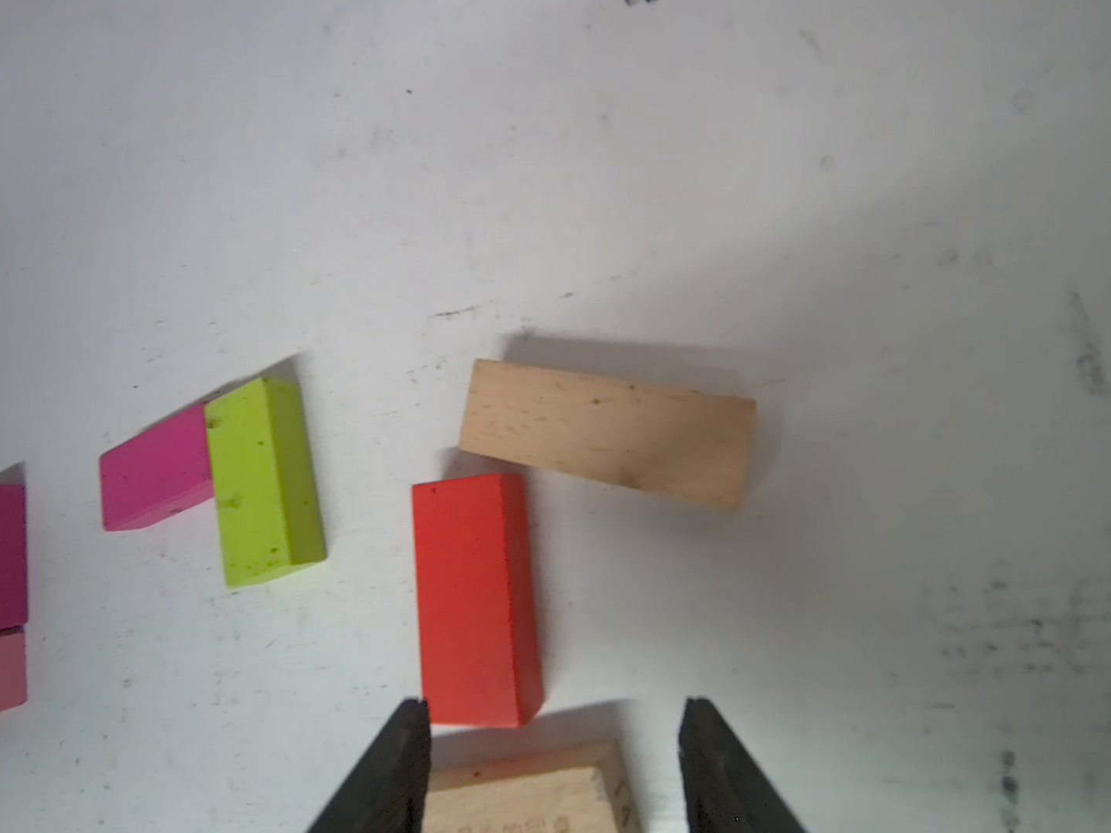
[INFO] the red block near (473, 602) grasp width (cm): 3.2
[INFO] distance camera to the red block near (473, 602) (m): 0.139
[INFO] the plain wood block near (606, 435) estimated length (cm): 7.5
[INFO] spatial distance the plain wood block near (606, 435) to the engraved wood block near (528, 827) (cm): 9.1
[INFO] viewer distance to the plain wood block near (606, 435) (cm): 13.0
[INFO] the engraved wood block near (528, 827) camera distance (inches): 5.0
